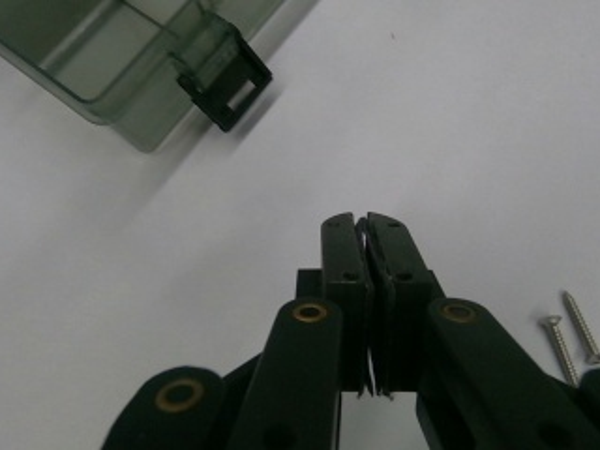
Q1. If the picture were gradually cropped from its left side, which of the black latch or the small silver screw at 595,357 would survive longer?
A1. the small silver screw

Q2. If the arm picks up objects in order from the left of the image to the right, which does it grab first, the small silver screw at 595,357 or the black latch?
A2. the black latch

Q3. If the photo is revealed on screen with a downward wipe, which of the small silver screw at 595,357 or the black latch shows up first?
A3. the black latch

